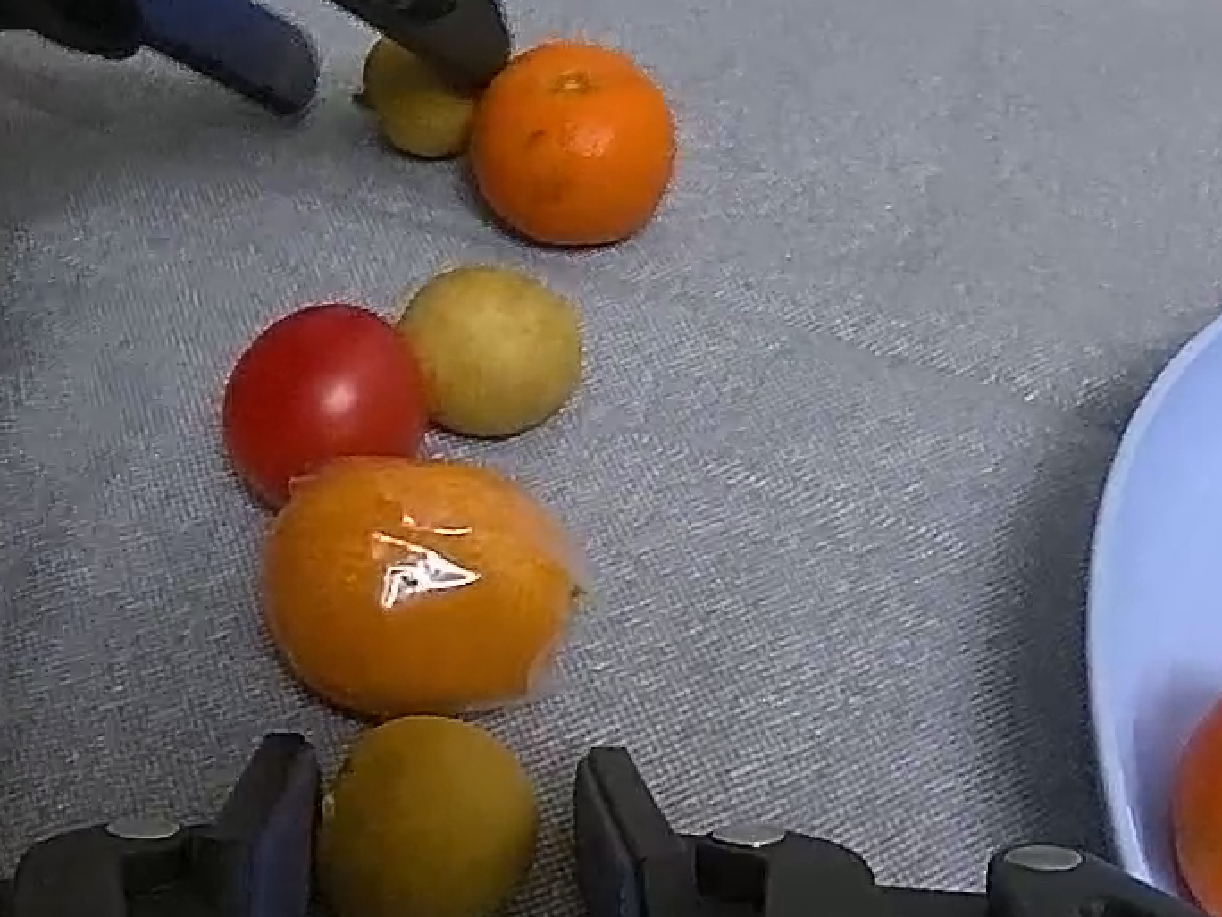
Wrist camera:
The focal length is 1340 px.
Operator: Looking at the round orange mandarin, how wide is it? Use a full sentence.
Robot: The round orange mandarin is roughly 3.7 cm across.
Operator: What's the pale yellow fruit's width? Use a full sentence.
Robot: For the pale yellow fruit, the width is 2.7 cm.
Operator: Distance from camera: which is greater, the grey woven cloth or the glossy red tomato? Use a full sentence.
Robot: Of the grey woven cloth and the glossy red tomato, the camera is farther from the grey woven cloth.
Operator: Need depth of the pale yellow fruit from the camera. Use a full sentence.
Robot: From where the picture was taken, the pale yellow fruit is about 20.3 cm away.
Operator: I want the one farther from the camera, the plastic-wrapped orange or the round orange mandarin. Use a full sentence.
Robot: Depth comparison of the plastic-wrapped orange and the round orange mandarin: the farther is the round orange mandarin.
